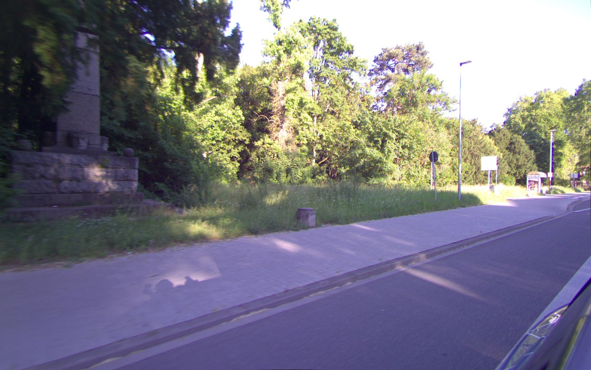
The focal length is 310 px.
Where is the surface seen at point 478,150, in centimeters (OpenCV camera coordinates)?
(4308, -696, 7049)

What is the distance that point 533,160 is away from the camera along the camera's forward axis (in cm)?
7536

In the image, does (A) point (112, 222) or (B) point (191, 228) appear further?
(B) point (191, 228)

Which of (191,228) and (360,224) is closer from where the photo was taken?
(191,228)

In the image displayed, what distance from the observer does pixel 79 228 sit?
240 inches

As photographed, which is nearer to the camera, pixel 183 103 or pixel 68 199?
pixel 183 103

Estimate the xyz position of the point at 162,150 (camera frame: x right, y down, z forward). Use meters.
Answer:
(-5.37, -1.23, 12.74)

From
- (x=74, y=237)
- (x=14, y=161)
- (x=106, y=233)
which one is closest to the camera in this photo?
(x=74, y=237)

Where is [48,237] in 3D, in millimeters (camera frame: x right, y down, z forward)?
(-4244, 934, 5328)

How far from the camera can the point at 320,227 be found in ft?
29.7

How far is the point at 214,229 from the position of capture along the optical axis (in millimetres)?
7237

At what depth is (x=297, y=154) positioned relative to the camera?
30.5 meters

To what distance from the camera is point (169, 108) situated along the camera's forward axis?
12.2 metres

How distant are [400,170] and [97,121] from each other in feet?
89.9

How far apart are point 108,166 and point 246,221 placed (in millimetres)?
4937

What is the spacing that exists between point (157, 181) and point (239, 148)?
95.5 ft

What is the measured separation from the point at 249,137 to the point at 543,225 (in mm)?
34417

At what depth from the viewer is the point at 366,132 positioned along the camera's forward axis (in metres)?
34.1

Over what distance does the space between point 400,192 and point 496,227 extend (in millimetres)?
6721

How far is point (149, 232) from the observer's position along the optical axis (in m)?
6.43

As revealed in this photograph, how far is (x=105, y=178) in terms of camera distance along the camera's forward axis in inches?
369

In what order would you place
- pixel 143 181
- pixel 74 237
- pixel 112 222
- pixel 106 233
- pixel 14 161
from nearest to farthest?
pixel 74 237 → pixel 106 233 → pixel 112 222 → pixel 14 161 → pixel 143 181

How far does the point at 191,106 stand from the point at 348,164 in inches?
1221
